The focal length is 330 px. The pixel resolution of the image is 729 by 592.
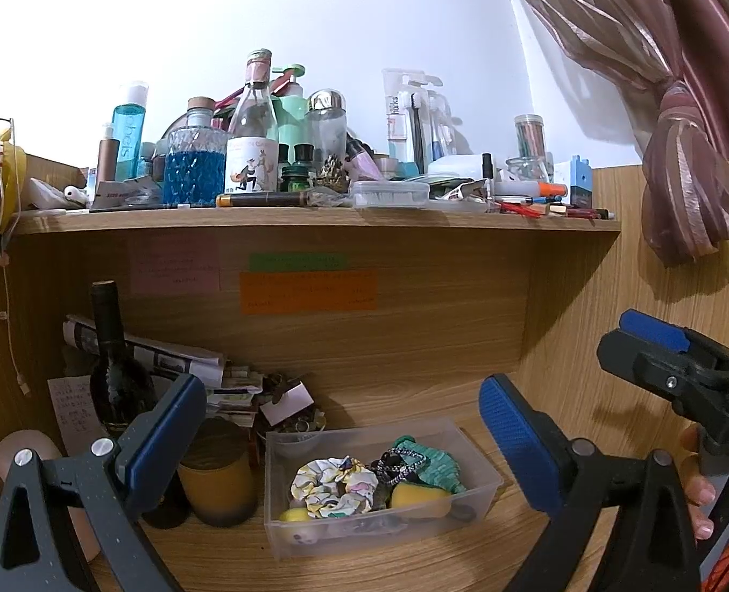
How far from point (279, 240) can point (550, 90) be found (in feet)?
1.99

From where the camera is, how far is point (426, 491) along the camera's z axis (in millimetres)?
311

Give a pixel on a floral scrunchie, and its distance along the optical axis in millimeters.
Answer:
[333,487], 308 millimeters

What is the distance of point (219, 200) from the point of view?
9.49 inches

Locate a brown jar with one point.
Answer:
(220, 479)

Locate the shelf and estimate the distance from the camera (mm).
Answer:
(322,215), 257 mm

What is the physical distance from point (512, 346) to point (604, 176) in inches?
14.69

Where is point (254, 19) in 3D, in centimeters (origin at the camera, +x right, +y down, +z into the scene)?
(-17.4, -45.9, 37.9)

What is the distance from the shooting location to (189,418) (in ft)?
0.29

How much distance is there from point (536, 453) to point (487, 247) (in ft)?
1.75

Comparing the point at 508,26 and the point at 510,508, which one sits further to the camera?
the point at 508,26

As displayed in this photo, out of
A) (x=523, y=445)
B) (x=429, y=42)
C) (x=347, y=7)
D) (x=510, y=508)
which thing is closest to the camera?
(x=523, y=445)

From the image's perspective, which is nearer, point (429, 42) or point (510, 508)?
point (510, 508)

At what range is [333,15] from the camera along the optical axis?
1.355 ft

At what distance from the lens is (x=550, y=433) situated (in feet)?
0.25

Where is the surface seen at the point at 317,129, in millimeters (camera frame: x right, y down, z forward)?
(-52, -193, 346)

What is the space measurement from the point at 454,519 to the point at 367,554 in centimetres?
10.4

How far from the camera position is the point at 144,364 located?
1.036 feet

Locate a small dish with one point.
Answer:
(298,422)

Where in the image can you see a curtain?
(688, 183)

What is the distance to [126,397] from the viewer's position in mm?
241

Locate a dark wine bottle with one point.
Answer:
(115, 377)

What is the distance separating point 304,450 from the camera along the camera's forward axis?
411mm
